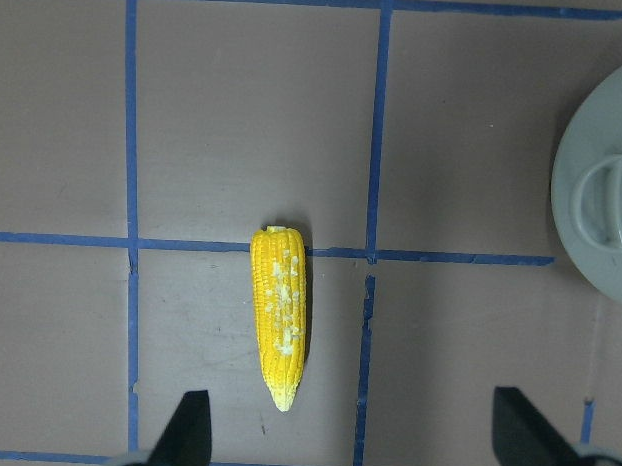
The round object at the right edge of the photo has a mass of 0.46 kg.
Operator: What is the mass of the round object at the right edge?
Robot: The round object has a mass of 0.46 kg.
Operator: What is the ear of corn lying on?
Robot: A flat surface with tape lines
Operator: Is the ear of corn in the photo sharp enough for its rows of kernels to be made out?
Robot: Yes, the corn is in focus and its kernels can be made out.
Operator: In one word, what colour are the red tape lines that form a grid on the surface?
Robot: Blue
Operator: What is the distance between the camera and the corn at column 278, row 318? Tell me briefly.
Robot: Roughly 425 millimeters from the viewpoint.
